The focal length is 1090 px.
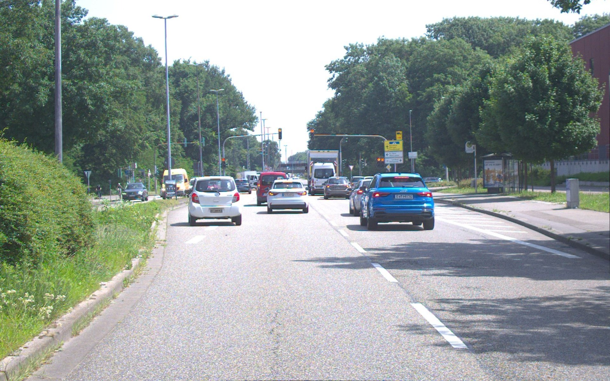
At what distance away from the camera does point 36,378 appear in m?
7.90

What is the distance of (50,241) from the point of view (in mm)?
12760

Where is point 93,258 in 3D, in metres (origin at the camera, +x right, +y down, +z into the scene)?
(-2.87, 0.99, 14.93)

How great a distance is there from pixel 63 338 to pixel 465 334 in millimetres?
3777

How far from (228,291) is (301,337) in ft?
13.4

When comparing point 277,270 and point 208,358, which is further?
point 277,270

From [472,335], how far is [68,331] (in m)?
3.77

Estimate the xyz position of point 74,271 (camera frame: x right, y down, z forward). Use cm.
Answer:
(-260, 96, 1237)

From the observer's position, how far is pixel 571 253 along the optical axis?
21.2 metres

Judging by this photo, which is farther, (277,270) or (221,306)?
(277,270)

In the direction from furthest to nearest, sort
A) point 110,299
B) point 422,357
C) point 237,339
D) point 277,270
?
point 277,270 > point 110,299 > point 237,339 > point 422,357

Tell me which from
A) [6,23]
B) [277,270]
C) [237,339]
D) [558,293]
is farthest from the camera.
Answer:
[6,23]

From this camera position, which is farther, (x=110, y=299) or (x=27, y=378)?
(x=110, y=299)

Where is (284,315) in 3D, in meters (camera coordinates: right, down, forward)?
(-0.20, 1.38, 11.72)

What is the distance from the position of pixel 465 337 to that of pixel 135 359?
10.1 ft

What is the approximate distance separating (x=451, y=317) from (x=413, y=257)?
8622 mm

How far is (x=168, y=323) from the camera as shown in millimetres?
11258

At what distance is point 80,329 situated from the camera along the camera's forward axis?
33.0 ft

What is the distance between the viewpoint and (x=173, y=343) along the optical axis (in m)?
9.65

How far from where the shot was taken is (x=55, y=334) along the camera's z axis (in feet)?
30.9

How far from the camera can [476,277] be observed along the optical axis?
16.4m

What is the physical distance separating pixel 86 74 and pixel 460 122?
28.1 m

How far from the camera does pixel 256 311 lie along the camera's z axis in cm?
1200
